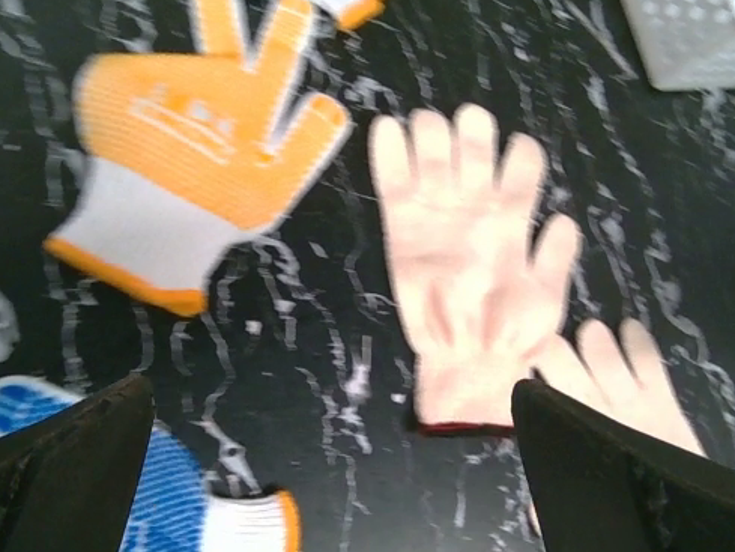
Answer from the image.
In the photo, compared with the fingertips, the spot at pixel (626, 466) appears lower.
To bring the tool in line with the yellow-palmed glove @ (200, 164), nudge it left.
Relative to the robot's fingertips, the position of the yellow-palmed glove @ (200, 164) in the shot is higher.
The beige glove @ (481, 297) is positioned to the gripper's right.
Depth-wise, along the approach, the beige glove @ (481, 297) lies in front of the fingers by 16.0 centimetres.
